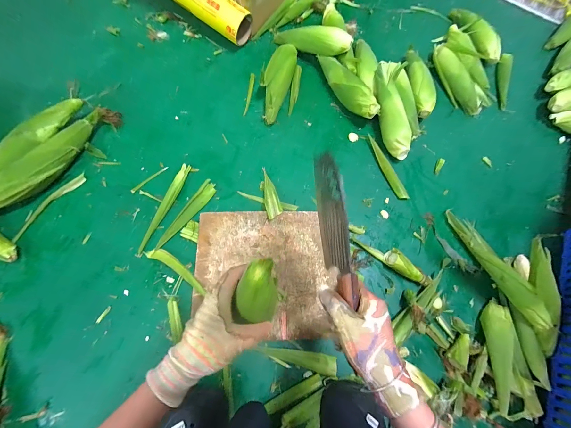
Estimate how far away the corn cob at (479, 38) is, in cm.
79.8
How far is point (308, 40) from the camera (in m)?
0.69
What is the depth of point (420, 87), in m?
0.68
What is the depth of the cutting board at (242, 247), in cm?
51.2
